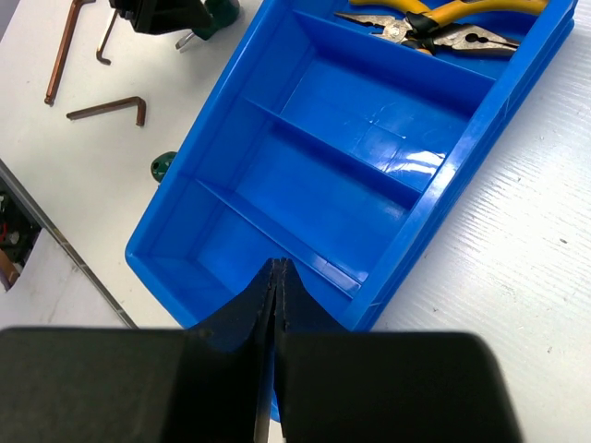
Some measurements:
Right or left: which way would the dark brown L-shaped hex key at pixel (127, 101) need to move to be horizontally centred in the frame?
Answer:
right
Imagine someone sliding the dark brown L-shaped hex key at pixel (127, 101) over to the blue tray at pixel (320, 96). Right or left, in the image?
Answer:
right
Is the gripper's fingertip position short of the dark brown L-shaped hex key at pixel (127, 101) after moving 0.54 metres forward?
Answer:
nope
